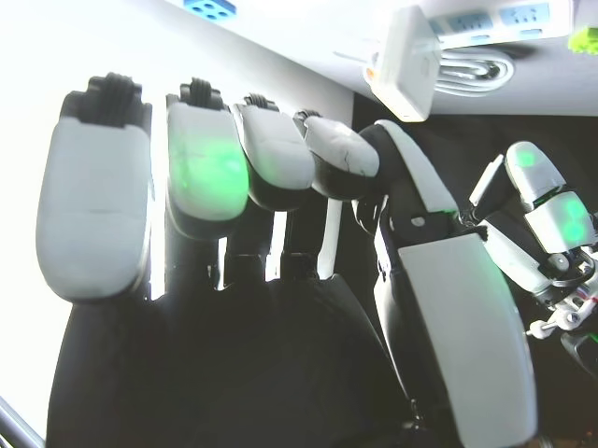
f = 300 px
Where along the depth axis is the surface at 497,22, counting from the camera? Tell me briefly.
The depth is 9.7 inches.
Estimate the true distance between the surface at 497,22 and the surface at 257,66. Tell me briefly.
roughly 15.1 inches
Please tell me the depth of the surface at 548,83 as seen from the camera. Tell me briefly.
Maybe 17.2 inches.
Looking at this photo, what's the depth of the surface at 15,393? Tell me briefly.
About 15.0 inches from the camera.
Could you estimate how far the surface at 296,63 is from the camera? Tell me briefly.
Depth: 22.1 inches.
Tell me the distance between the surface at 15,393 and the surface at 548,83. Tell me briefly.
Straight line: 35.4 inches.
